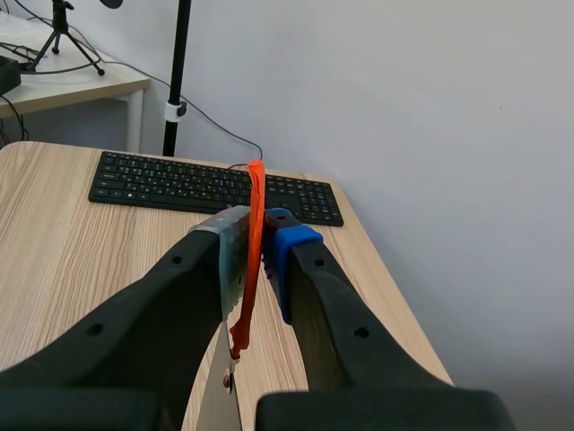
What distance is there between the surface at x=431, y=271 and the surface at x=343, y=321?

~75.0 centimeters

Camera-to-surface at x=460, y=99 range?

~59.3 centimeters

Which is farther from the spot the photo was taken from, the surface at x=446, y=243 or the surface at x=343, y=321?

The surface at x=446, y=243

